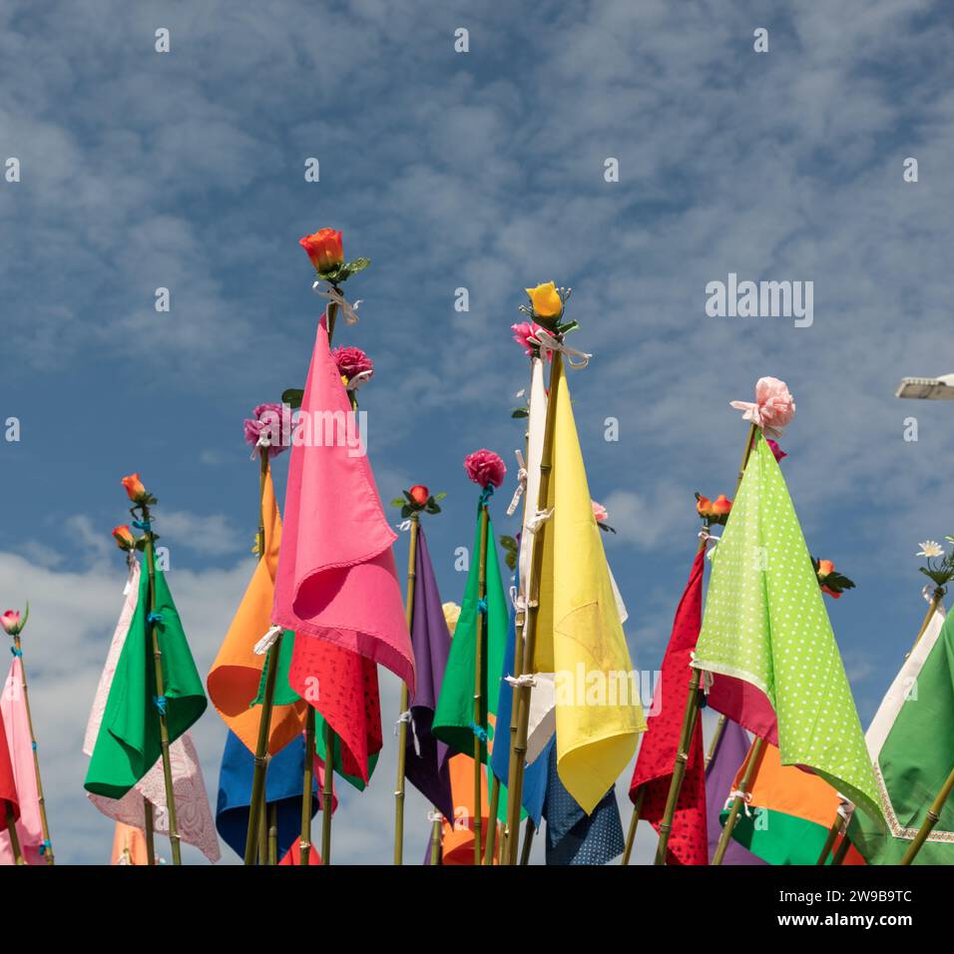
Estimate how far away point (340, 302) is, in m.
5.64
